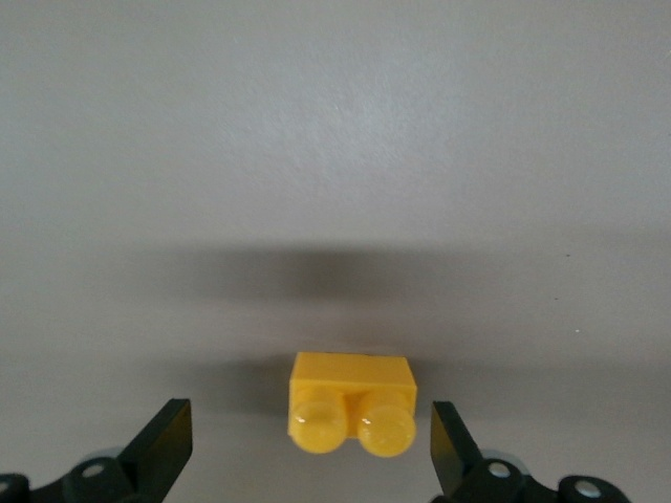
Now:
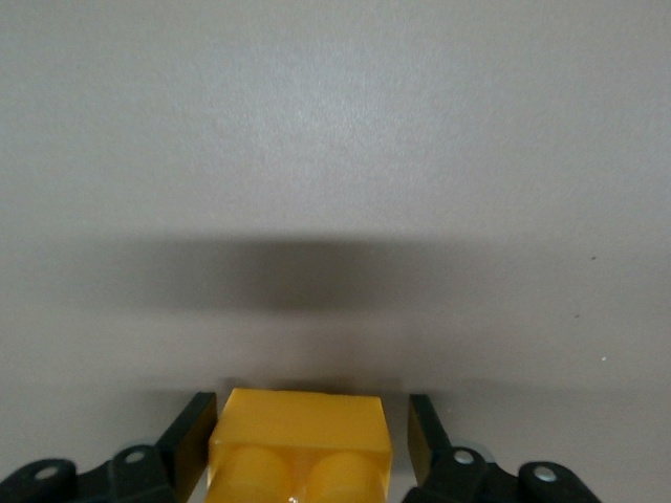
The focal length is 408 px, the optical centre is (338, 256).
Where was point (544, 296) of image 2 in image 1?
[531, 283]
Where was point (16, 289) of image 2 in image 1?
[150, 279]
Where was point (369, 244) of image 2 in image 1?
[400, 246]
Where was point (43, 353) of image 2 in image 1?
[167, 325]
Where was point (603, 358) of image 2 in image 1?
[576, 330]
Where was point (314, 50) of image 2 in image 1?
[361, 109]
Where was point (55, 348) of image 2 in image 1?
[175, 321]
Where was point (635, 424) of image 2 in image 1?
[602, 381]
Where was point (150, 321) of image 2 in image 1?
[243, 302]
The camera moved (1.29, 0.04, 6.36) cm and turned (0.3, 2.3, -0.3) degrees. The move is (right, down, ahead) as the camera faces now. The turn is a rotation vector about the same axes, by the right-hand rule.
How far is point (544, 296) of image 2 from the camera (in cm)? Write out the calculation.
In image 1: (531, 283)
Lens distortion: small
Corrected for the turn = (531, 283) rotated by (-0.3, -2.3, 0.3) degrees = (511, 286)
Disparity in x = 511 - 544 = -33 px
Pixels from centre = 511 - 338 = 173 px
Depth = (focal length * move right - pixels from centre * move ahead) / disparity = (408 * 1.29 - 173 * 6.36) / (-33) = (526.32 - 1100.28) / (-33) = -573.96 / (-33) = 17.4 cm
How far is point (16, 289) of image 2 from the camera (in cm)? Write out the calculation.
In image 1: (150, 279)
Lens distortion: small
Corrected for the turn = (150, 279) rotated by (-0.3, -2.3, 0.3) degrees = (130, 281)
Disparity in x = 130 - 16 = 114 px
Pixels from centre = 130 - 338 = -208 px
Depth = (focal length * move right - pixels from centre * move ahead) / disparity = (408 * 1.29 - (-208) * 6.36) / 114 = (526.32 - (-1322.88)) / 114 = 1849.2 / 114 = 16.2 cm
